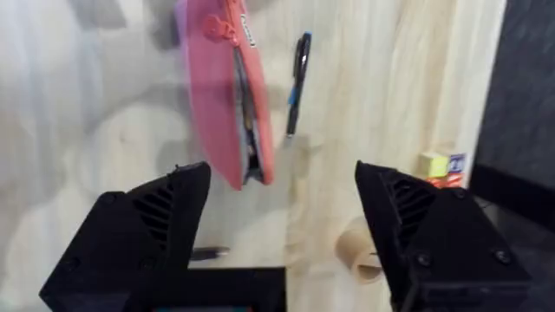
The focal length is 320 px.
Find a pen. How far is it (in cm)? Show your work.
Pixel: (303, 43)
Edge pixels: (288, 136), (305, 32)
Size in the image = sqrt((305 - 288)**2 + (136 - 32)**2) = 105 px
Actual size ~ 13.2 cm
Depth = focal length * actual size / size in the image = 320 * 13.2 / 105 = 40.2 cm
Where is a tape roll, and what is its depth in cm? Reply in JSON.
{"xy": [355, 247], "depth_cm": 45.4}
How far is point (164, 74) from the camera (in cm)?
37.0
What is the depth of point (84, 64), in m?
0.347
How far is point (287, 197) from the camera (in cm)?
45.0
